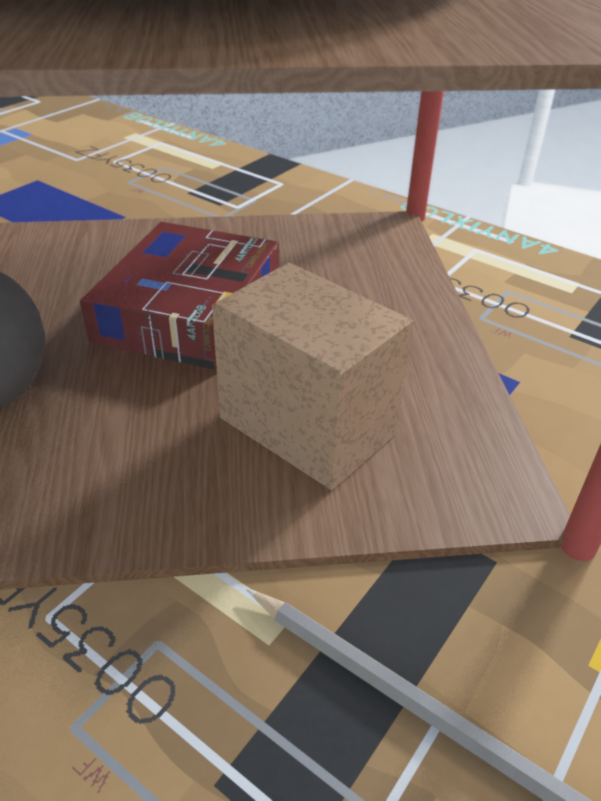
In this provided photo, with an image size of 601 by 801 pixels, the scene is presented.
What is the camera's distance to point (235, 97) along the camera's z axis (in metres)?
2.45

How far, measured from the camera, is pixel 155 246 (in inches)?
14.98

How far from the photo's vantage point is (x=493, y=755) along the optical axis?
0.673 ft

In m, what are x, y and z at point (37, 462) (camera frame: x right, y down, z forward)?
(-0.110, 0.026, 0.293)

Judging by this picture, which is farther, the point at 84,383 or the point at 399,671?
the point at 84,383

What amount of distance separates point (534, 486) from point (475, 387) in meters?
0.07

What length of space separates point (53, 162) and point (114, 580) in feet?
1.31

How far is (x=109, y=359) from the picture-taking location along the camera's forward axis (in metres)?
0.35

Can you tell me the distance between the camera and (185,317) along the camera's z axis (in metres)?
0.33

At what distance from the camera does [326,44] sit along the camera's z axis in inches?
6.30

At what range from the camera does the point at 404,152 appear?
276.0 centimetres

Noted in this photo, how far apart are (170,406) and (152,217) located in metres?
0.20

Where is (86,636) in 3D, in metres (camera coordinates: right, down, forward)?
(-0.073, 0.081, 0.239)

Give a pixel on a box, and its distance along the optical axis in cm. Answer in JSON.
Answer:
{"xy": [311, 370], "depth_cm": 25.3}

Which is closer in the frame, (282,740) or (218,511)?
(282,740)

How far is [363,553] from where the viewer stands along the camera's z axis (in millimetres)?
261

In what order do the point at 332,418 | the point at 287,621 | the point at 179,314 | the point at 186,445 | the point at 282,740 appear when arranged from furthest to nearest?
the point at 179,314
the point at 186,445
the point at 332,418
the point at 287,621
the point at 282,740

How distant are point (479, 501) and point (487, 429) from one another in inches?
1.74
